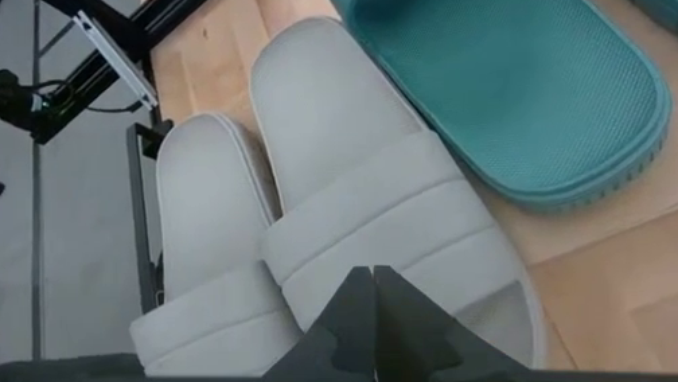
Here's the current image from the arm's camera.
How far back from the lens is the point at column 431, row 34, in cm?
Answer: ~23.2 cm
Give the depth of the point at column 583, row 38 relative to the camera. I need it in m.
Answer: ~0.185 m
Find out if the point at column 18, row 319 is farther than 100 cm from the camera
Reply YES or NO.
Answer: YES
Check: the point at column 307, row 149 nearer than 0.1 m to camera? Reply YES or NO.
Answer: NO
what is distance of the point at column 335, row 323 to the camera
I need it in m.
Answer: ~0.073 m
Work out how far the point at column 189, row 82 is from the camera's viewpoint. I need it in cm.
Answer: ~60.8 cm
